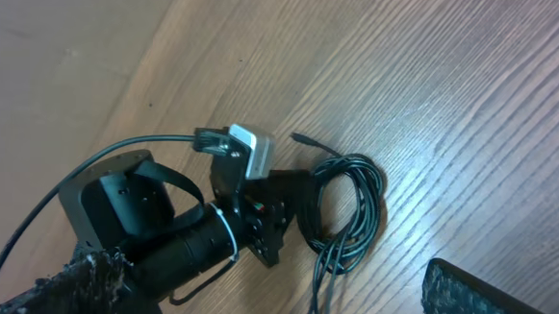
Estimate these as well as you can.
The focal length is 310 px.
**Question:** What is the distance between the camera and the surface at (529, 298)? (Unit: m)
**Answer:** 0.258 m.

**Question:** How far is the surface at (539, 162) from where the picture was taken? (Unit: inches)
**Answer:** 10.5 in.

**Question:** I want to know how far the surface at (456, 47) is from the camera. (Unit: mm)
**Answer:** 313 mm.

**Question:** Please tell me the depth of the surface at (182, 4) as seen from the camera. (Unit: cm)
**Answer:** 58.0 cm.

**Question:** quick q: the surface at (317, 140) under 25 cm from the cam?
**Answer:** No.

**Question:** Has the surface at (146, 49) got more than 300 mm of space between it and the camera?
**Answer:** Yes.

